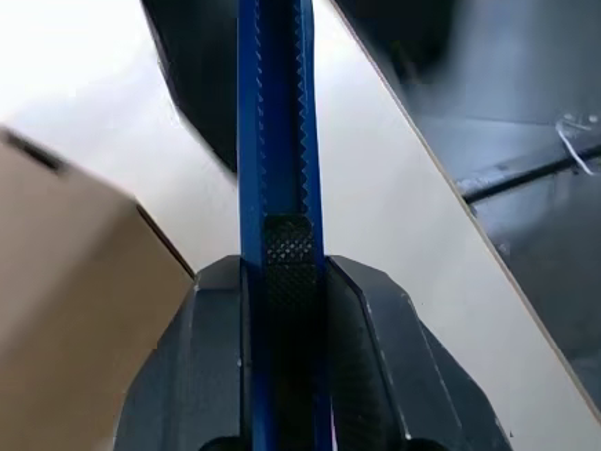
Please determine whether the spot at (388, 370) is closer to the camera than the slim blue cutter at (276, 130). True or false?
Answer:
True
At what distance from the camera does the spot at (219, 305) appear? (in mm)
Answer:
Approximately 72 mm
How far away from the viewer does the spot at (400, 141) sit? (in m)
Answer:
Approximately 0.243 m
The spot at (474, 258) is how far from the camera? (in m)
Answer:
Approximately 0.203 m
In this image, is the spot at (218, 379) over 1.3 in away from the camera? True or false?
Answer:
True
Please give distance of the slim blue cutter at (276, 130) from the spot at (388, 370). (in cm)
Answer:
Approximately 5.4 cm
